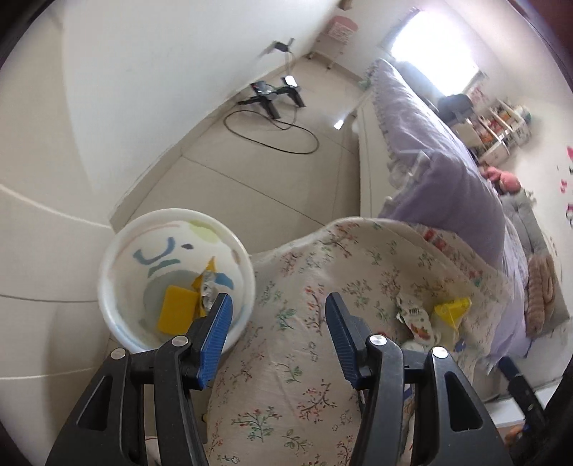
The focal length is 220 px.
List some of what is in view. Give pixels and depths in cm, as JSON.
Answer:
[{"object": "barcode", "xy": [415, 315], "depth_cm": 31.3}, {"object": "crumpled silver wrapper", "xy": [210, 283], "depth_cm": 32.9}, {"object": "black stand", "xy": [272, 97], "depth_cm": 92.6}, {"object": "purple blanket", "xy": [448, 172], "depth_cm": 26.0}, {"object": "white wall", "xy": [179, 90], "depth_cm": 44.4}, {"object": "white bin", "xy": [118, 265], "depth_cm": 22.9}]

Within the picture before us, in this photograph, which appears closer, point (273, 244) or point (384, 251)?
point (384, 251)

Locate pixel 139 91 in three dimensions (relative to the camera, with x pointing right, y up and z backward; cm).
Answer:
(-28.8, 30.8, -30.3)

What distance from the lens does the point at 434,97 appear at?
1.55 metres

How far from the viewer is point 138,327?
0.25 meters

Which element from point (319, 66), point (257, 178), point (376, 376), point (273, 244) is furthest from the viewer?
point (319, 66)

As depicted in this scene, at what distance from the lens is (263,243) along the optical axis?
2.207 feet

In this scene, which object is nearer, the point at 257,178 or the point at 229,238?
the point at 229,238

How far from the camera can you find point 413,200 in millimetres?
312

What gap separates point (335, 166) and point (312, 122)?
354 millimetres

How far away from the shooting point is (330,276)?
29.6 centimetres

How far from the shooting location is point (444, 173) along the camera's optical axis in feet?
0.86

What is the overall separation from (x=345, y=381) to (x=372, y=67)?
1833 mm

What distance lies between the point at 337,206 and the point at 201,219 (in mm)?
709

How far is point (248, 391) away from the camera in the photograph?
20.0 cm

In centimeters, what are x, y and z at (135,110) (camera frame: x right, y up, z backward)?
(-30.9, 27.8, -33.0)

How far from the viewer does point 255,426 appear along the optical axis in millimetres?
176

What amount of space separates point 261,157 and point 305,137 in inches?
13.39
